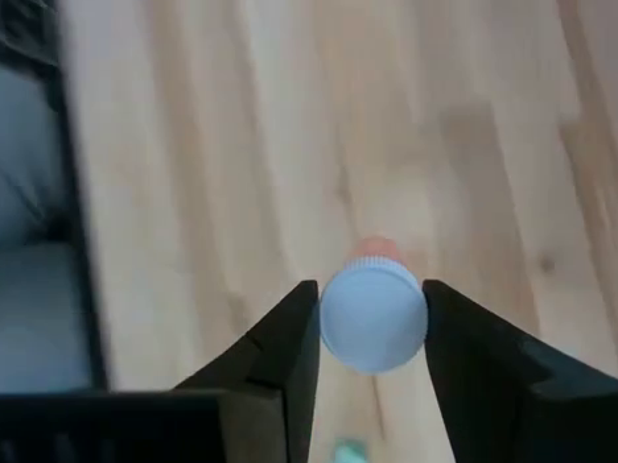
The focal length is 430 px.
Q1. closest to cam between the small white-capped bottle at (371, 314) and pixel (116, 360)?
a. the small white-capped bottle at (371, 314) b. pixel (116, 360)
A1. a

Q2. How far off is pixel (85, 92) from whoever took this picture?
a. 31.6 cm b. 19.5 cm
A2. a

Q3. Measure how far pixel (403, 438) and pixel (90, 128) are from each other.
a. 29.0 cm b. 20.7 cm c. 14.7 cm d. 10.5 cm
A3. a

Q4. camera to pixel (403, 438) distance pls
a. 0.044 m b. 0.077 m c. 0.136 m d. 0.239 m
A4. d

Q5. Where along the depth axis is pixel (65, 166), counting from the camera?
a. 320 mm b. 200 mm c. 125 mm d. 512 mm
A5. a

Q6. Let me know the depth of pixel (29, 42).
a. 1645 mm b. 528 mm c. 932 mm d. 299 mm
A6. d

